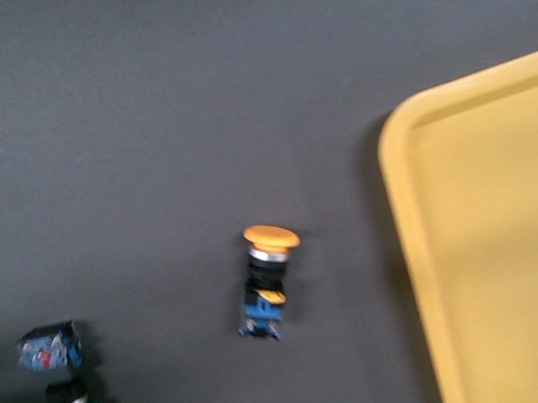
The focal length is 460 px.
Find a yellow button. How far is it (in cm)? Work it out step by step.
Pixel: (271, 239)
Edge pixels: (246, 239), (299, 239)
Size in the image = 299 - 246 = 53 px
Actual size ≈ 3.8 cm
Distance from the camera = focal length · actual size / size in the image = 460 · 3.8 / 53 = 33.0 cm
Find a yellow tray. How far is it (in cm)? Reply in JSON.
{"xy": [510, 161], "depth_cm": 33.4}
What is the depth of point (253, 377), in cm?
38.8
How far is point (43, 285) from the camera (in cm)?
36.0
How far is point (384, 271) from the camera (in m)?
0.361
